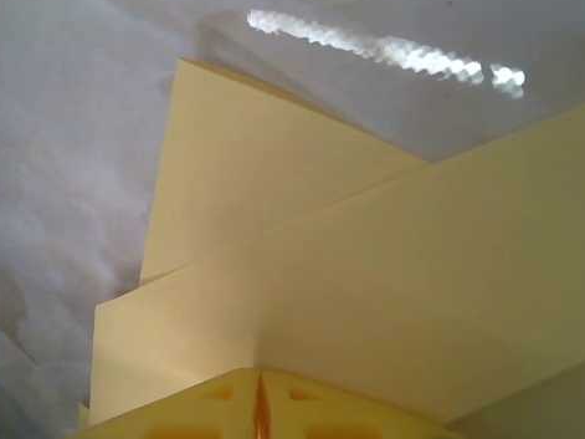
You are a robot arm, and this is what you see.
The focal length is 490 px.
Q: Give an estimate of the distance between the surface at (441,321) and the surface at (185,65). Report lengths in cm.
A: 5.7 cm.
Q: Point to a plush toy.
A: I can't find the plush toy in this picture.
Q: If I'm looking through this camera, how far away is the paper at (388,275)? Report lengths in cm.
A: 7.3 cm.
